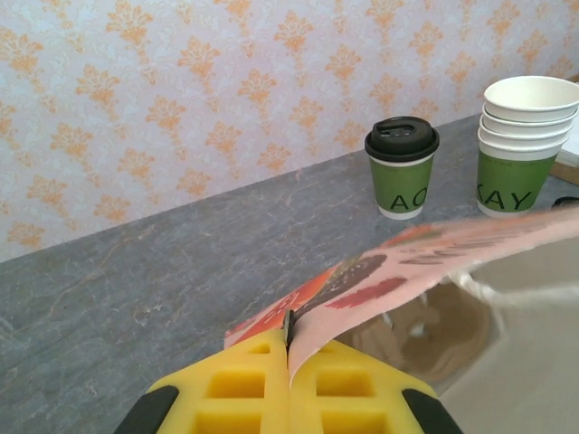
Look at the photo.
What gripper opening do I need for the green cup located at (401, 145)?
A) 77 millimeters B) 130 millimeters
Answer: A) 77 millimeters
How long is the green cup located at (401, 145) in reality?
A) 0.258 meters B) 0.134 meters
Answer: B) 0.134 meters
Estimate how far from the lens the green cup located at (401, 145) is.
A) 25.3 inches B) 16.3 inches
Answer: B) 16.3 inches
